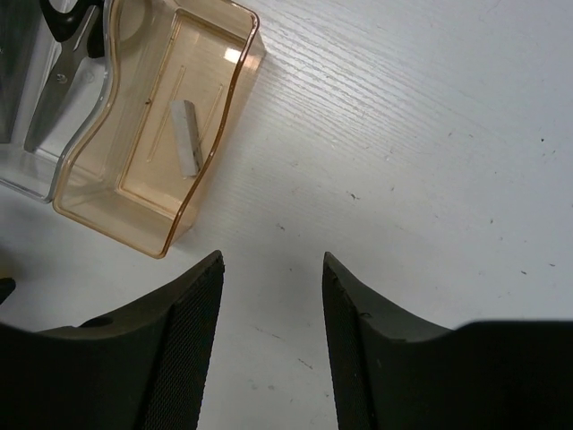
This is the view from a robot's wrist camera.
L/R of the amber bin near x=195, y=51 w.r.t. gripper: Left.
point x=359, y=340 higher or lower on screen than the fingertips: Lower.
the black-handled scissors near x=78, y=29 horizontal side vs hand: Left.
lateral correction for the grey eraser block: Left.
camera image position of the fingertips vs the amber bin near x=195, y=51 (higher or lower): Lower.
